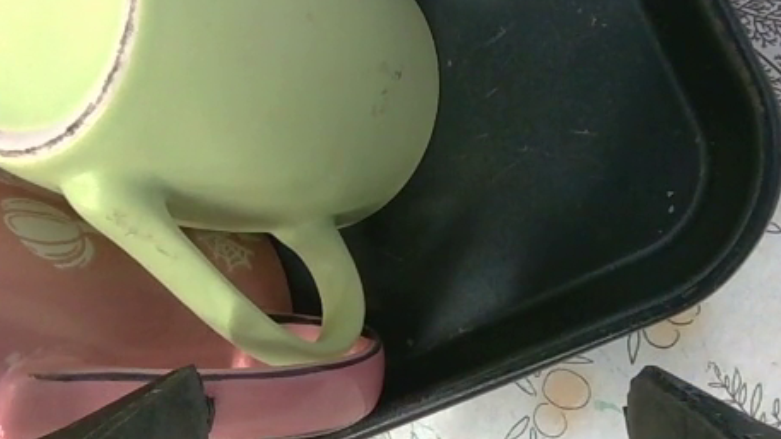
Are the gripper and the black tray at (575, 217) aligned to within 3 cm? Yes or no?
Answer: no
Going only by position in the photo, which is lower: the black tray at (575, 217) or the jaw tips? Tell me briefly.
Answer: In the photo, the jaw tips appear lower than the black tray at (575, 217).
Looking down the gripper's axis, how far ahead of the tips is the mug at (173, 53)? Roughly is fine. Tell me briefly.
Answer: Approx. 3 cm.
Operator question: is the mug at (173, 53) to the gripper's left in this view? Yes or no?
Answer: yes
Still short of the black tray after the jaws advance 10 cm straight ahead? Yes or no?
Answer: no
